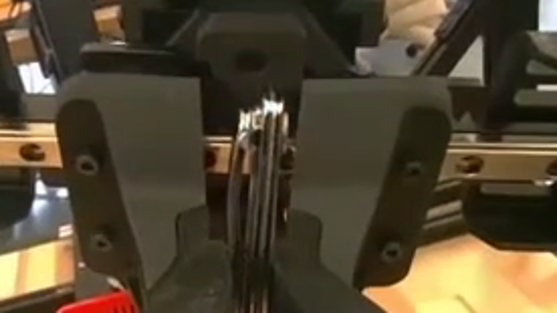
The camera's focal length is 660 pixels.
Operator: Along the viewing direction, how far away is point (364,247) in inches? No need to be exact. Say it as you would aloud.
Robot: Five inches.
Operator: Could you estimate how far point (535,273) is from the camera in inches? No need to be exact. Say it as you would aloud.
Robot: Twenty-three inches.
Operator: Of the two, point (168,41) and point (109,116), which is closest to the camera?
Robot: Point (109,116).
